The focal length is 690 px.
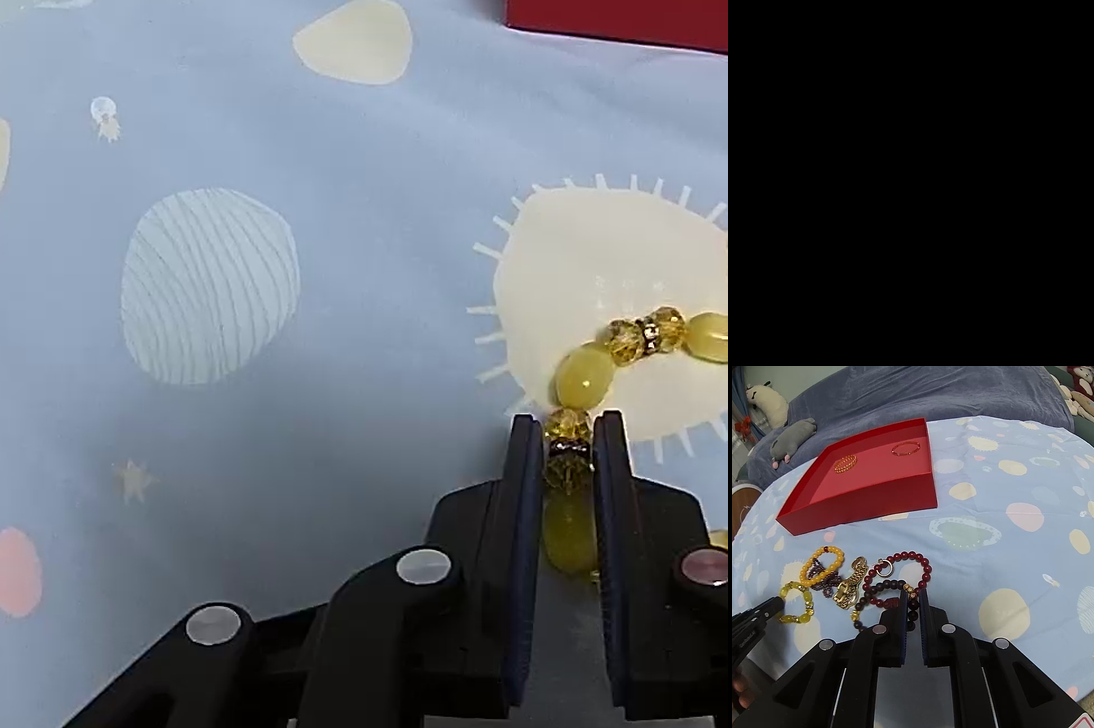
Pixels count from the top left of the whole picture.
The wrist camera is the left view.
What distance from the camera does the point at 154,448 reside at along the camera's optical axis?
142 millimetres

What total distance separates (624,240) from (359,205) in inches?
2.38

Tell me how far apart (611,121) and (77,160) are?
0.144 meters

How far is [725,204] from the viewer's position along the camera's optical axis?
14.1 cm

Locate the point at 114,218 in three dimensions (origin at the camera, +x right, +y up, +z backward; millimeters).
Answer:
(-65, 34, -166)

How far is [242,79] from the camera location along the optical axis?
17.6 cm

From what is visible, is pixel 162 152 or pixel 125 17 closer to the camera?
pixel 162 152

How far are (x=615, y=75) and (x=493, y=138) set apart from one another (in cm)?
3.9

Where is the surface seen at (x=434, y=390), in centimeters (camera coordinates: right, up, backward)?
(1.4, -0.5, -13.7)

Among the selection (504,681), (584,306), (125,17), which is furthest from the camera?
(125,17)

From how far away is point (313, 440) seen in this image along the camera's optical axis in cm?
13.7

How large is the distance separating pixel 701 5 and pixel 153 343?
6.21 inches

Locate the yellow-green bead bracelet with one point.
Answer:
[709, 334]

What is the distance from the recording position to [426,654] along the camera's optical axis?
0.235ft

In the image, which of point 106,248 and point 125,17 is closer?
point 106,248

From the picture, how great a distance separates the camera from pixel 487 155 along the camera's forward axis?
0.155 m

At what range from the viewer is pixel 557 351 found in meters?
0.135

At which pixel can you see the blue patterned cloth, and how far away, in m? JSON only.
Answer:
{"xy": [172, 86], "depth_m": 0.180}

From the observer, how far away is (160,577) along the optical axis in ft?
0.434
